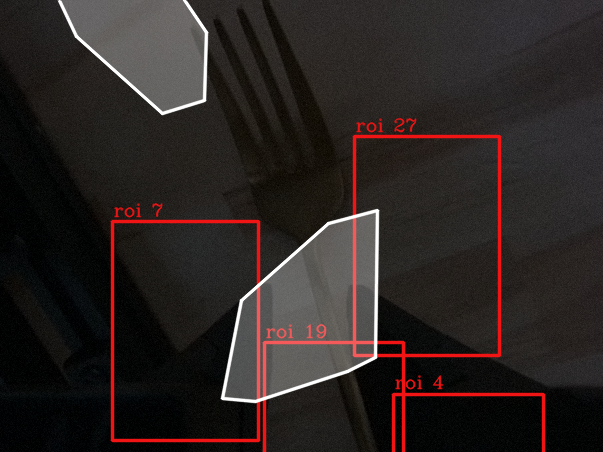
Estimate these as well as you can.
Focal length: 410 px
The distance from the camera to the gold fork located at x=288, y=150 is 116 mm.
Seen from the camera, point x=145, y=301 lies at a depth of 140 mm.
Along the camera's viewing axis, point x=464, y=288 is 125 mm out.
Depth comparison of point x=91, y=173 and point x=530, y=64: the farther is point x=91, y=173.
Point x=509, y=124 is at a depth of 109 mm.
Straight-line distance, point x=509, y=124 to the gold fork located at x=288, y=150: 58 mm.
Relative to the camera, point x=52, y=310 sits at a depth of 124 mm.
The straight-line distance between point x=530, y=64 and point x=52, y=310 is 154 mm.
